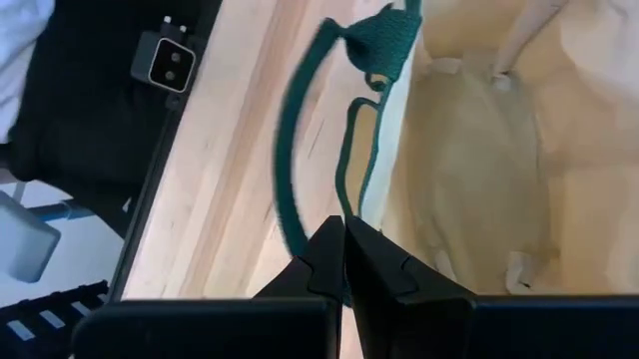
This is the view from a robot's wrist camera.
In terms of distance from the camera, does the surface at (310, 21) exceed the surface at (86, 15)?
no
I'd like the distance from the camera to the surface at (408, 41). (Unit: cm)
12.9 cm
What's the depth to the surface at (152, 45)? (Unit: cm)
29.3 cm
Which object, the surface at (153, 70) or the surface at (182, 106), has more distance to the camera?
the surface at (182, 106)
